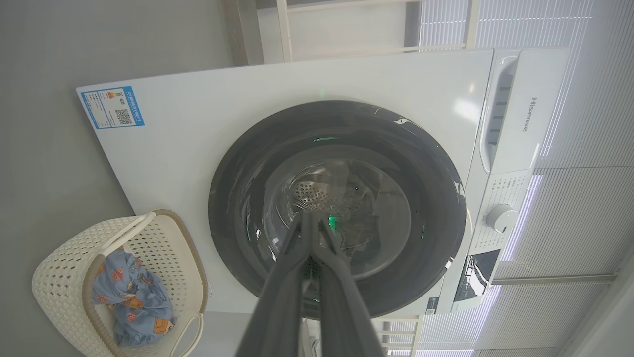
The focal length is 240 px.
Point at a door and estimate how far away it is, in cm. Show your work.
Pixel: (233, 198)
Edges: (212, 182), (463, 226)
Span in pixels = sqrt((463 - 212)^2 + (226 - 182)^2) = 255 px
True span ≈ 45.6 cm
Depth = focal length * true span / span in pixels = 240 * 45.6 / 255 = 42.9 cm
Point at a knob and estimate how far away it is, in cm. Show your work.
Pixel: (500, 217)
Edges: (494, 229), (510, 206)
Span in pixels = sqrt((510 - 494)^2 + (229 - 206)^2) = 28 px
True span ≈ 5.3 cm
Depth = focal length * true span / span in pixels = 240 * 5.3 / 28 = 45.4 cm
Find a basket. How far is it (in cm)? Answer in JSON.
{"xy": [64, 267], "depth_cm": 34.0}
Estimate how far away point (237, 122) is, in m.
0.412
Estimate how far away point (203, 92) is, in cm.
39.2
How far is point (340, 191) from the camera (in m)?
0.506
